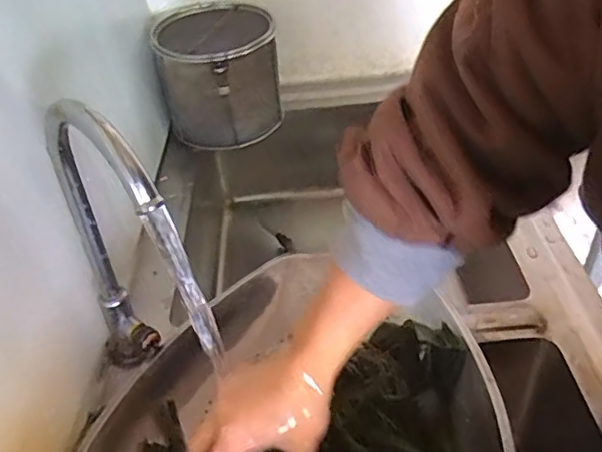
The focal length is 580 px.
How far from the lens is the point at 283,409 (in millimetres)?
424

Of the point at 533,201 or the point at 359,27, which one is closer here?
the point at 533,201

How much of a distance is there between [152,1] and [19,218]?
65.9 centimetres

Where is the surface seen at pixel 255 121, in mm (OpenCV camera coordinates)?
(-74, -170, 943)

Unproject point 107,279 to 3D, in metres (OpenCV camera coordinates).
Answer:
(-0.187, 0.051, 0.560)

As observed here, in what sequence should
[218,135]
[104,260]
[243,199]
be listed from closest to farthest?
[104,260] < [218,135] < [243,199]

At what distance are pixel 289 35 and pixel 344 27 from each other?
3.81 inches

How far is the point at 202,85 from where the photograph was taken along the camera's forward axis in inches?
34.25

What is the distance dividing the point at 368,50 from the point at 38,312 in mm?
764

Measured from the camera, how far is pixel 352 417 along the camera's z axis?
47.8 centimetres

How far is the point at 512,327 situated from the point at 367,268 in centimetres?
29.1

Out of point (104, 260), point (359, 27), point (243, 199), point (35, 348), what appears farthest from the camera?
point (243, 199)

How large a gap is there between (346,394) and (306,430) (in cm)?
7.1

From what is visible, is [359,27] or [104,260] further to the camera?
[359,27]

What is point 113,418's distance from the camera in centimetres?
52.8

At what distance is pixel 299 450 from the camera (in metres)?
0.436

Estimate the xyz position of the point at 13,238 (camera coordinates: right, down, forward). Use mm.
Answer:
(-239, 10, 479)

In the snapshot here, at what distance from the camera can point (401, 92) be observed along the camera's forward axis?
1.229 feet

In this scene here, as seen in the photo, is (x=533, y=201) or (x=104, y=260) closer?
(x=533, y=201)

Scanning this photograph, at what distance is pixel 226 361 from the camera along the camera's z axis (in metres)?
0.584

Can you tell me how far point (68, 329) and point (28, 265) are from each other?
0.269ft

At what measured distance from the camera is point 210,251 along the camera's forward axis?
102.5 centimetres

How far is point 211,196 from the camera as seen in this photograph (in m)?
1.112
